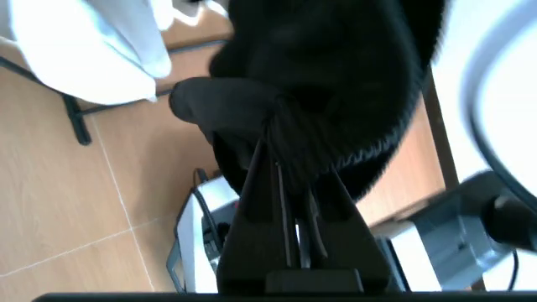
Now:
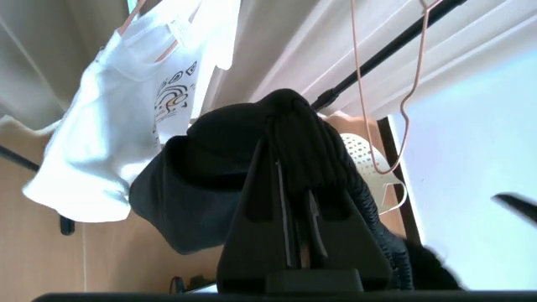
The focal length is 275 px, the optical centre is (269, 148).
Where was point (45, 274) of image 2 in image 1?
[78, 182]
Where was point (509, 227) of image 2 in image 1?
out of view
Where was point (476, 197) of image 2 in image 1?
[513, 55]
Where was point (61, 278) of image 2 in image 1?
[94, 184]
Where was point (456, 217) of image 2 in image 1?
[485, 83]
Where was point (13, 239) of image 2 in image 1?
[38, 154]
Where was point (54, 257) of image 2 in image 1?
[81, 167]
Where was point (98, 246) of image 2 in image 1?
[118, 152]
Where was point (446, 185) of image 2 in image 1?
[478, 48]
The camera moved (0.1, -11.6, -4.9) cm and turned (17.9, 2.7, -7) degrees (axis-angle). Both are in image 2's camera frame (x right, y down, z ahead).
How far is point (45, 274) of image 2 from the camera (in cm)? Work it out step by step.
Match in image 1: (78, 182)
Lens distortion: too large to triangulate
Estimated depth ≈ 98.5 cm
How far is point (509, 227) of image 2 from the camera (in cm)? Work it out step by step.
Match in image 1: out of view, so can't triangulate
Estimated depth ≈ 111.7 cm
